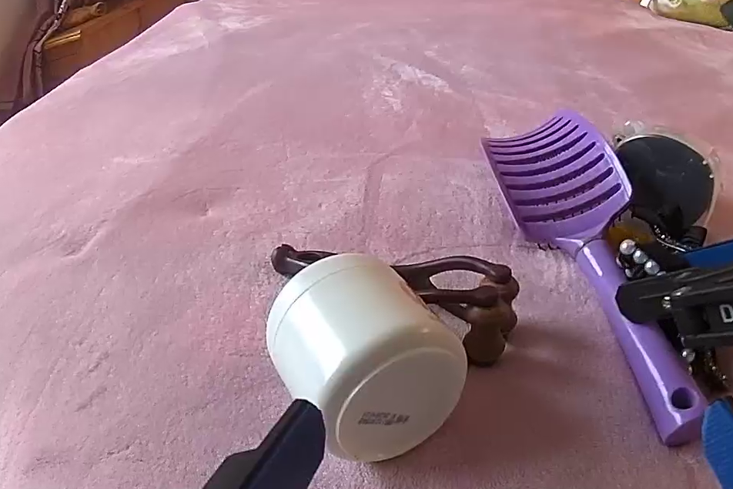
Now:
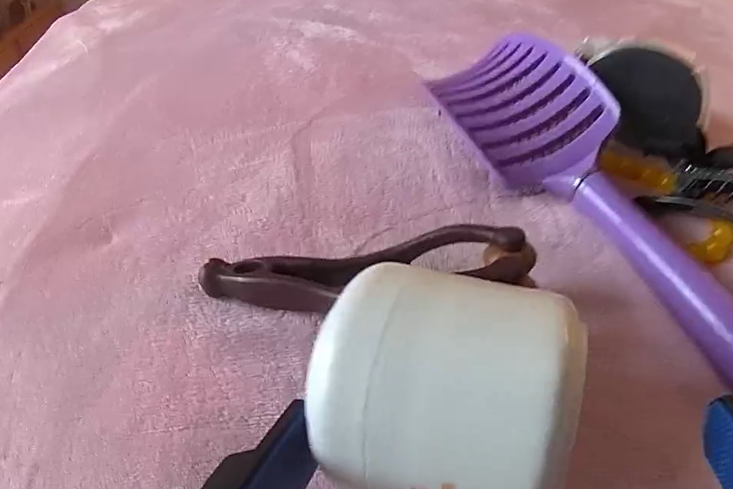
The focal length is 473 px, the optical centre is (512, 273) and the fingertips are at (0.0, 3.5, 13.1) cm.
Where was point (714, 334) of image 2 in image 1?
[651, 383]
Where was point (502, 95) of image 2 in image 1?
[541, 162]
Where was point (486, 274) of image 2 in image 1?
[468, 295]
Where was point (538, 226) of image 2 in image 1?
[542, 274]
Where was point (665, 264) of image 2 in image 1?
[629, 322]
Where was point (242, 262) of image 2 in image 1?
[307, 252]
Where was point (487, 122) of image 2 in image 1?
[523, 183]
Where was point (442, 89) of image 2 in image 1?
[494, 148]
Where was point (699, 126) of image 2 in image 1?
[705, 216]
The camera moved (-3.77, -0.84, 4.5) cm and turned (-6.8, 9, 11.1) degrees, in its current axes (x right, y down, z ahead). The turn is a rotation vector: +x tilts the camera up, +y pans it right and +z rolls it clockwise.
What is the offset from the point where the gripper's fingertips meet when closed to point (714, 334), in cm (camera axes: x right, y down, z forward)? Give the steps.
Same point in image 1: (651, 383)
Lens distortion: large, but it mostly cancels out here
Without the rotation = (651, 383) rotated by (6.8, -9, -11.1) degrees = (584, 302)
Shift in x = 584 - 714 = -130 px
Pixels from centre = 584 - 512 = 72 px
Depth = (focal length × move right - pixels from centre × move ahead) / shift = (473 × (-3.77) - 72 × 4.5) / (-130) = (-1783.21 - 324) / (-130) = -2107.21 / (-130) = 16.2 cm
Right of the camera ≈ 7.4 cm
Down from the camera ≈ 2.2 cm
From the fingertips = (right, down, depth) - fingertips = (7.4, 2.2, 16.2) - (0.0, 3.5, 13.1) = (7.4, -1.3, 3.1) cm
Would the fingertips close on that exact spot? no
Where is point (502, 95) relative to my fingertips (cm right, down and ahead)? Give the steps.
Same point in image 1: (541, 162)
Lens distortion: small
Without the rotation = (541, 162) rotated by (6.8, -9, -11.1) degrees = (438, 104)
Shift in x = 438 - 502 = -64 px
Pixels from centre = 438 - 512 = -74 px
Depth = (focal length × move right - pixels from centre × move ahead) / shift = (473 × (-3.77) - (-74) × 4.5) / (-64) = (-1783.21 - (-333)) / (-64) = -1450.21 / (-64) = 22.7 cm
Right of the camera ≈ -0.5 cm
Down from the camera ≈ -9.0 cm
From the fingertips = (right, down, depth) - fingertips = (-0.5, -9.0, 22.7) - (0.0, 3.5, 13.1) = (-0.5, -12.5, 9.6) cm
Would the fingertips close on that exact spot? no
